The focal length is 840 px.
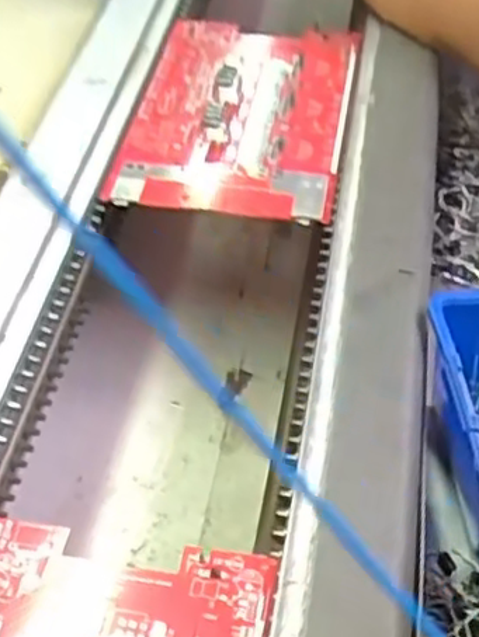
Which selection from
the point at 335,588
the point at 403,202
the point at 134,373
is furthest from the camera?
the point at 134,373

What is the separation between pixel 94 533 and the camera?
0.447 meters

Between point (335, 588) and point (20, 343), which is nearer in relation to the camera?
point (335, 588)

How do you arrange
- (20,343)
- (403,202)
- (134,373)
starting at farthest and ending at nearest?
(134,373) > (403,202) > (20,343)

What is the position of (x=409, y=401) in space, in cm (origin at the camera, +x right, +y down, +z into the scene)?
(7.5, 3.7, 37.2)

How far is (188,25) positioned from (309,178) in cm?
19.3

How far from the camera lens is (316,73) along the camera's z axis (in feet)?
1.896

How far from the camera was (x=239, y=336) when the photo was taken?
0.548 m

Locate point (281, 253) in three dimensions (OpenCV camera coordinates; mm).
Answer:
(29, -43, 582)

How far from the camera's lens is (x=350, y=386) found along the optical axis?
374 mm

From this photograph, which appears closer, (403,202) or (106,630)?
(106,630)

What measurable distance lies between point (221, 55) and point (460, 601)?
0.397 m

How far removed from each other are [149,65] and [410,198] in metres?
0.214

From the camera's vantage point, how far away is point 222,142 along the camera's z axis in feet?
1.736

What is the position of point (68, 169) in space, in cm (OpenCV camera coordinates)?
(-9.6, -8.2, 48.7)

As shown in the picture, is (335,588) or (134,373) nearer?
(335,588)

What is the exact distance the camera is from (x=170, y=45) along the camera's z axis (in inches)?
24.02

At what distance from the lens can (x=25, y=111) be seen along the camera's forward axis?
0.562m

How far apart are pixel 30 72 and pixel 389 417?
0.351 m

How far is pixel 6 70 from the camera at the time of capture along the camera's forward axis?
1.903 ft

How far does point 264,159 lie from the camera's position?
513mm

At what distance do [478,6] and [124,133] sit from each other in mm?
236

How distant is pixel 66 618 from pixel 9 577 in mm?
30
